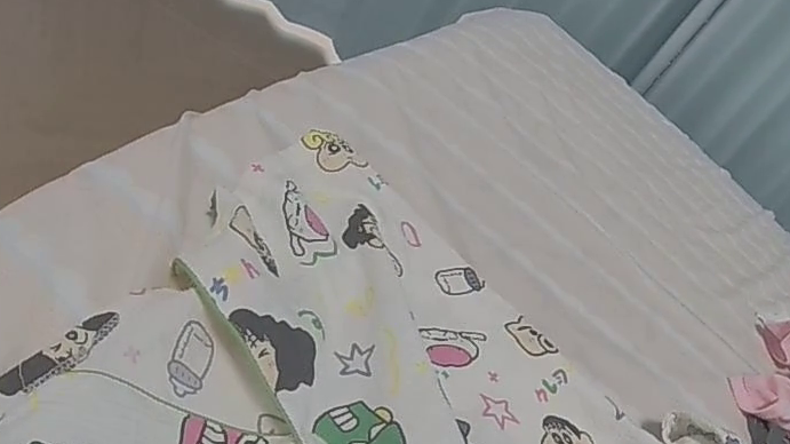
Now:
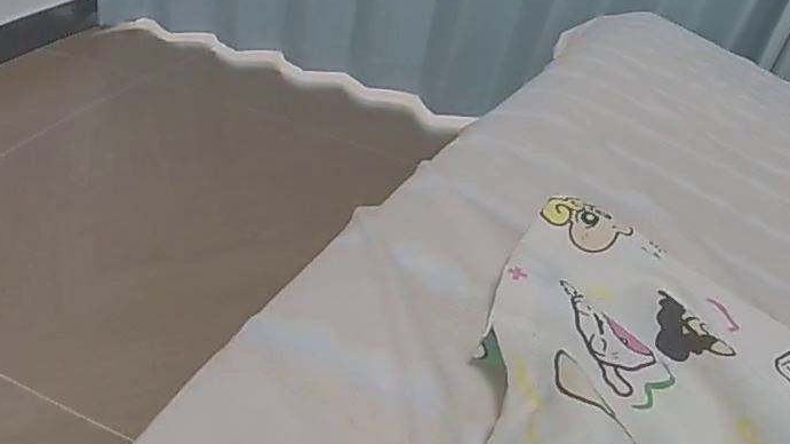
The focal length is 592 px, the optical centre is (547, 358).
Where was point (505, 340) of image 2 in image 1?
[222, 201]
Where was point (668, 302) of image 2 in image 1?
[362, 212]
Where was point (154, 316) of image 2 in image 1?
[39, 178]
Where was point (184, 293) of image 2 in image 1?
[69, 165]
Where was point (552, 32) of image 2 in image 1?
[458, 12]
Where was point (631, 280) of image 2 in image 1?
[346, 194]
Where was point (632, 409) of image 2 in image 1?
[297, 261]
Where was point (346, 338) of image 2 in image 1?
[137, 181]
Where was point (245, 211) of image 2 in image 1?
[142, 106]
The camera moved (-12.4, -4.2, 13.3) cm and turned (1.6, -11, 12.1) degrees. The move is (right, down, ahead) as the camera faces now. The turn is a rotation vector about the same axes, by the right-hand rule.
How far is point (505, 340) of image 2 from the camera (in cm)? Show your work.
Match in image 1: (222, 201)
Lens distortion: too large to triangulate
Estimated depth ≈ 21.2 cm
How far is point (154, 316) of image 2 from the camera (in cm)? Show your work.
Match in image 1: (39, 178)
Lens distortion: too large to triangulate
Estimated depth ≈ 70.5 cm
